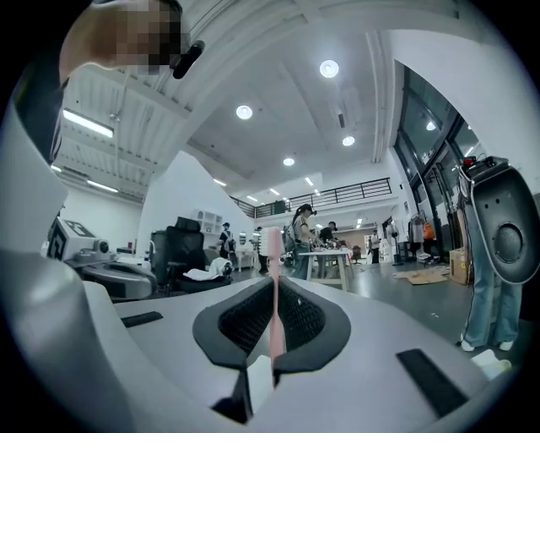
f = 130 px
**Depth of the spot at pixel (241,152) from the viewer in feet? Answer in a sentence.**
Its depth is about 19.4 ft.

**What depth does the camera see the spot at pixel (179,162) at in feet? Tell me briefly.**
About 9.3 ft.

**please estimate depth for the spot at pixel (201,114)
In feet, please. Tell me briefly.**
Maybe 3.9 ft.

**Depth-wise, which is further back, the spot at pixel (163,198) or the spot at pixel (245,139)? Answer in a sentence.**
The spot at pixel (245,139) is the more distant one.

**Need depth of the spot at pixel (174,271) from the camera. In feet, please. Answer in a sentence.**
That's 2.8 ft.

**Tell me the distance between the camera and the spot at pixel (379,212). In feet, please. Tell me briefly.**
15.8 ft or so.

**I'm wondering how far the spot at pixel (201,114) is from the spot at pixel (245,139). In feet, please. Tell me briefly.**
Roughly 14.9 ft.

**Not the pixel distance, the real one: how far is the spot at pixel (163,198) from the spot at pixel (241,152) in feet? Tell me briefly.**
Looks like 15.3 ft.

